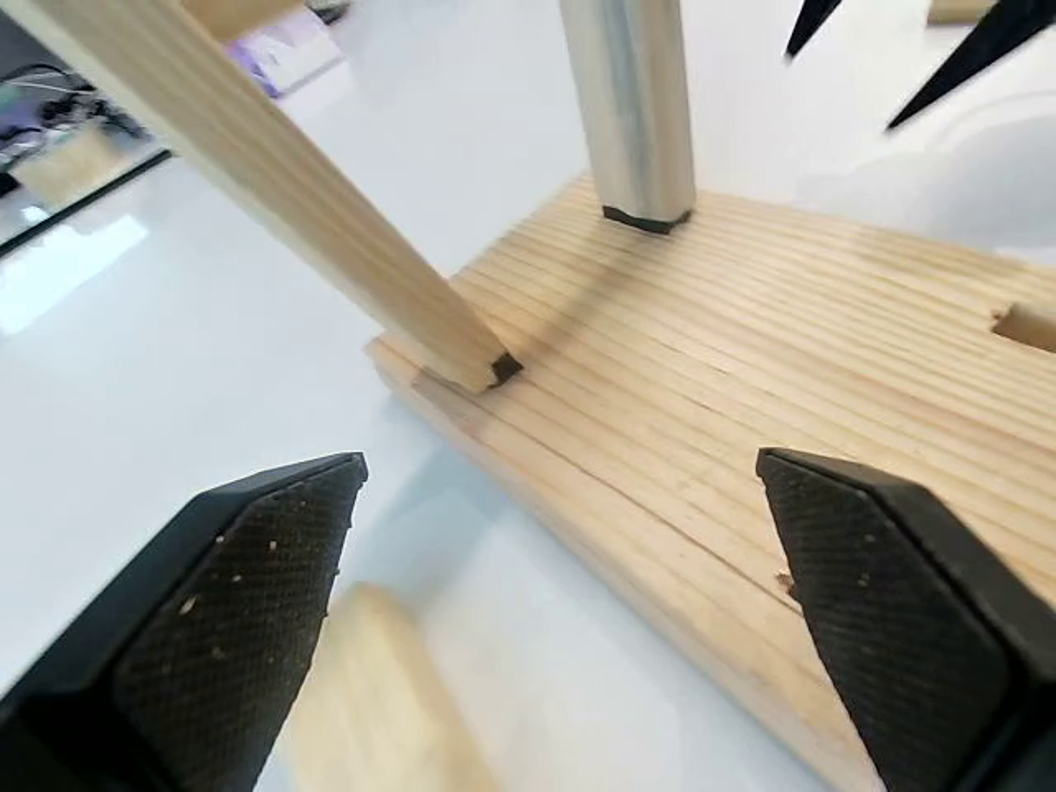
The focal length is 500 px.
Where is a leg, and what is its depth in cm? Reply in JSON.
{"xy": [624, 42], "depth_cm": 15.3}
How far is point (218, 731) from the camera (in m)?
0.058
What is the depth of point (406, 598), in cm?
15.4
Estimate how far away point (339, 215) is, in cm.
11.7
